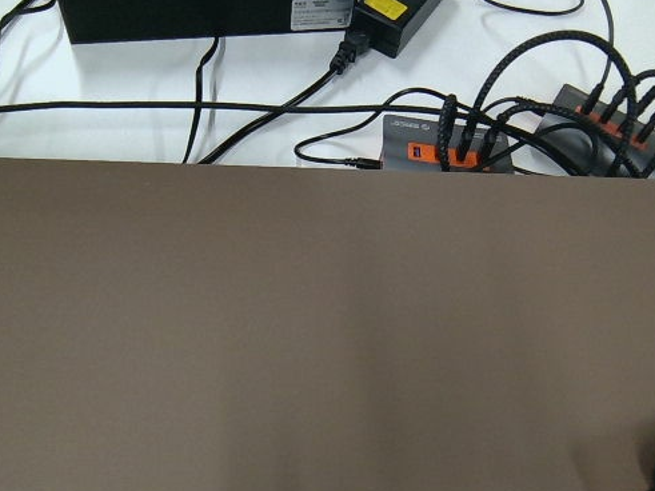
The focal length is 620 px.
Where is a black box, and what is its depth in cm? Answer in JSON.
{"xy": [106, 7], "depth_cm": 45.5}
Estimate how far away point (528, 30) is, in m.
0.533
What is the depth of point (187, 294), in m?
0.323
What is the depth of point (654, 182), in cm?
38.8
